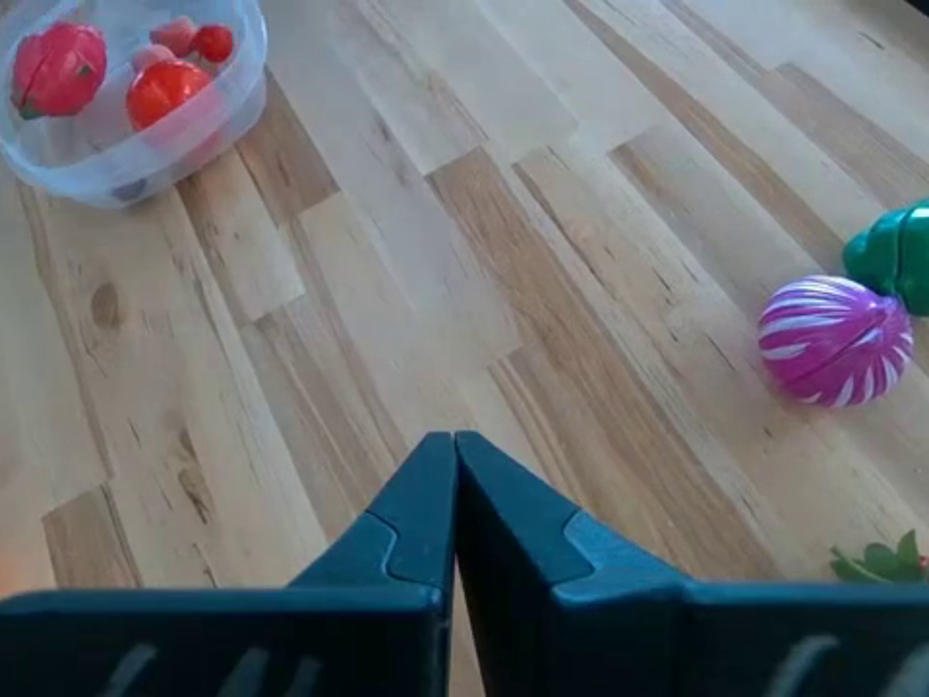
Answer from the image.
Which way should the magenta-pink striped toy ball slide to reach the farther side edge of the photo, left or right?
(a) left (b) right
a
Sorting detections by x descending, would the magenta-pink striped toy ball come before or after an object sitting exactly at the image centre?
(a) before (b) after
a
